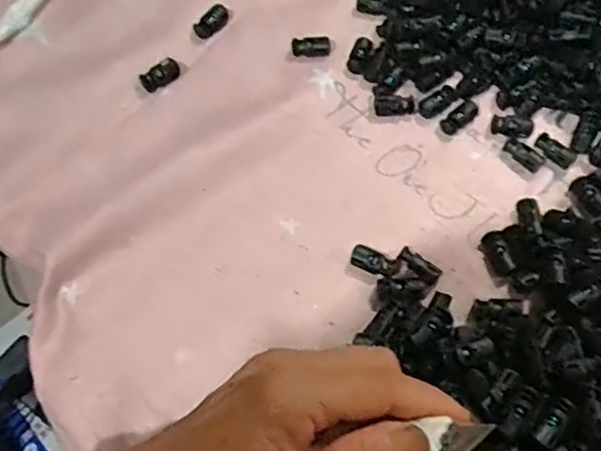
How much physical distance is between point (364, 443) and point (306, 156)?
0.696 feet

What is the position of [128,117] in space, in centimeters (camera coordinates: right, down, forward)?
(-11.4, -7.2, 42.2)

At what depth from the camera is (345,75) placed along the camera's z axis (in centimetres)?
42.8

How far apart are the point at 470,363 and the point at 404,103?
181mm

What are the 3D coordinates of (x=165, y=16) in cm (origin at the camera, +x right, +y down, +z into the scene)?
(-9.8, -15.2, 45.9)

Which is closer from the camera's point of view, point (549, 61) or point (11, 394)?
point (549, 61)

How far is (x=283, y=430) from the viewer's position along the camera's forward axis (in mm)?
233

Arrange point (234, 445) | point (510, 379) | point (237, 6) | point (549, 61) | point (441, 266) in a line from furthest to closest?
point (237, 6), point (549, 61), point (441, 266), point (510, 379), point (234, 445)

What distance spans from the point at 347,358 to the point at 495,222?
16.4 centimetres

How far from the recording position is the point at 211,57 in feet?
1.412

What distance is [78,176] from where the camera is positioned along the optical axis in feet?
1.334

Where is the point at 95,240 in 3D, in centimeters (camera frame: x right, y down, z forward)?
(-12.1, 0.9, 38.1)

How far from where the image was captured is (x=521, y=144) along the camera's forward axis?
39.6 centimetres

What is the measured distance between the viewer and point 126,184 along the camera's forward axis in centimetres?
39.7

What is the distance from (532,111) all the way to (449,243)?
0.116 m

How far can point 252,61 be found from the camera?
1.406ft

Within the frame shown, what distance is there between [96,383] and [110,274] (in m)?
0.062

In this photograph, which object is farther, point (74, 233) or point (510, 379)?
point (74, 233)

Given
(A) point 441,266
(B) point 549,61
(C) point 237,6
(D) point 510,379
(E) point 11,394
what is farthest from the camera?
(E) point 11,394

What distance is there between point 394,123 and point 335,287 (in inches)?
4.76

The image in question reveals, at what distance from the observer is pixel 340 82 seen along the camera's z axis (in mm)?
427

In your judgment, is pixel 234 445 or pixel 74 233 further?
pixel 74 233

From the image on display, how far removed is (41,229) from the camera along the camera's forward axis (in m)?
0.392
